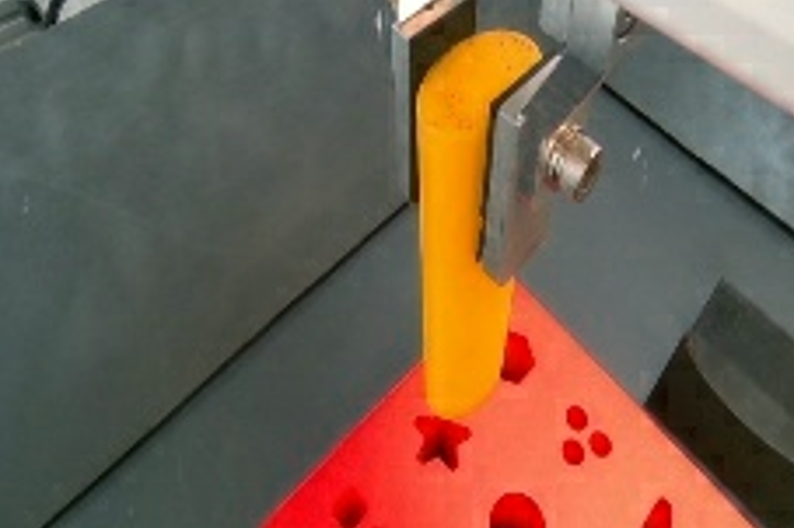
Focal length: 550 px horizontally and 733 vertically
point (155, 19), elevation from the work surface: 159 millimetres
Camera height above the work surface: 375 millimetres
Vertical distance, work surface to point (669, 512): 47 millimetres
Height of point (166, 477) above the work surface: 0 millimetres
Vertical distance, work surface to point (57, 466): 22 millimetres
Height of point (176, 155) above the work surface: 104 millimetres
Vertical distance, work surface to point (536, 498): 49 millimetres
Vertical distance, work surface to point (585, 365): 49 millimetres
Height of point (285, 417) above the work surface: 0 millimetres
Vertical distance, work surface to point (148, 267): 69 millimetres
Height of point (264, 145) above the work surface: 84 millimetres
